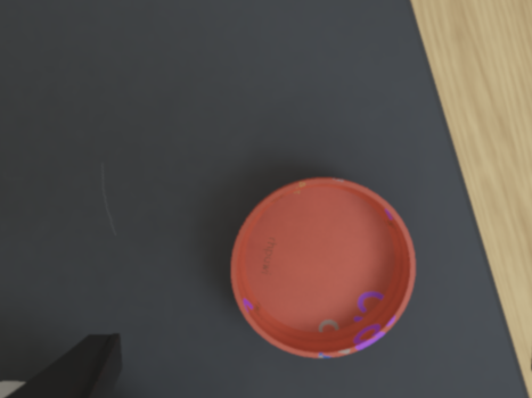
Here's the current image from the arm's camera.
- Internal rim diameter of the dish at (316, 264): 48 millimeters
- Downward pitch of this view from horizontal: 80°
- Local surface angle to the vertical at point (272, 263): 90°
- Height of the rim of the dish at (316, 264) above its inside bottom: 10 millimeters
